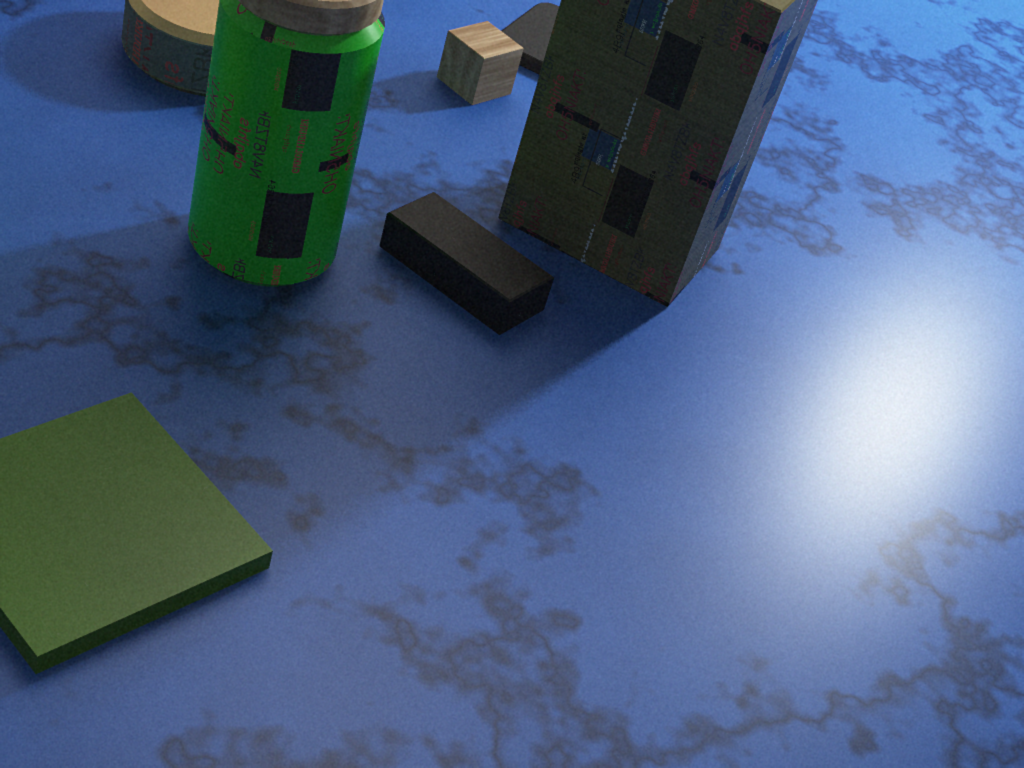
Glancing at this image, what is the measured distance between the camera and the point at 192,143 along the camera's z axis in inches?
30.59

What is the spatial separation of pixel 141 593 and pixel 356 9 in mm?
236

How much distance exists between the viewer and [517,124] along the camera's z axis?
33.87 inches

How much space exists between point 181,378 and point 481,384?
0.126 m

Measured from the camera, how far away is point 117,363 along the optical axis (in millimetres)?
652

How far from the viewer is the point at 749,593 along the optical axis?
2.101 ft

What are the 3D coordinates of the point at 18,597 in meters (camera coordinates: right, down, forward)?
(-0.163, 0.071, 0.543)

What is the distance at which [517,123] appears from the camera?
0.861 meters

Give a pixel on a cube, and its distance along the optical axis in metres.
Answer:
[479,62], 0.849 metres

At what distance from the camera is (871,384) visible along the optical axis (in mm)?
763

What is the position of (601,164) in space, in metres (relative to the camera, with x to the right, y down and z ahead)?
(0.041, -0.100, 0.747)

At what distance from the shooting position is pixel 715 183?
724 mm

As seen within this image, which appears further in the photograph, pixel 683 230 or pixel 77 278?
pixel 683 230

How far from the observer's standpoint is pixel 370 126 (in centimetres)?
82.5

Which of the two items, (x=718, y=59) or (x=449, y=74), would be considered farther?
(x=449, y=74)

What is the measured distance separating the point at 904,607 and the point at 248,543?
0.861 ft

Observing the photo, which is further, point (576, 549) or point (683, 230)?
point (683, 230)

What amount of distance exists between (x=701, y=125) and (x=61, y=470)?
1.013 ft
